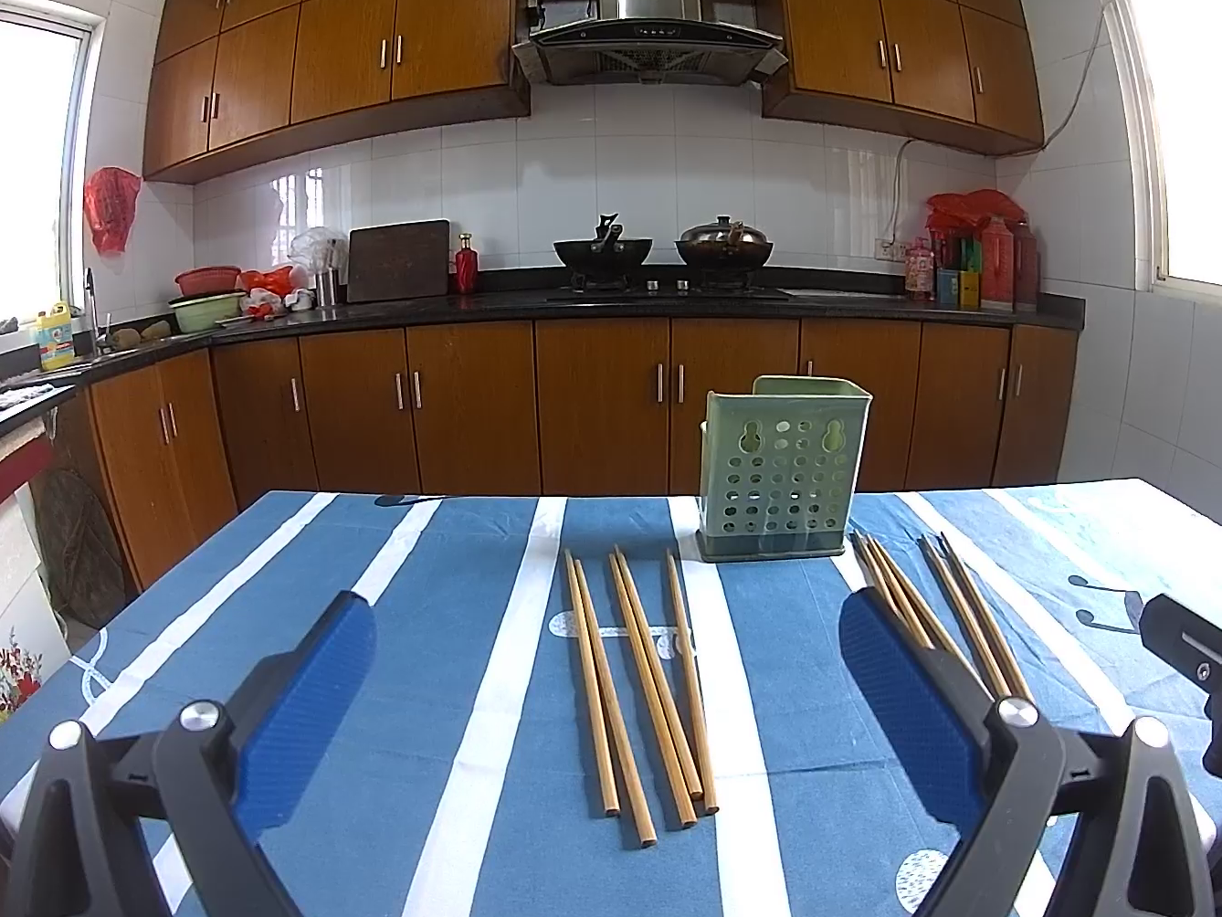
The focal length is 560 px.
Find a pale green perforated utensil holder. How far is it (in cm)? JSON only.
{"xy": [782, 449], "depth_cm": 41.9}
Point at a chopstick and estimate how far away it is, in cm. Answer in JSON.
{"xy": [675, 589], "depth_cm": 40.5}
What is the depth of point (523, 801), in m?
0.226
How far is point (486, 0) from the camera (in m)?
1.377
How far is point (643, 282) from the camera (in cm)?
175.2
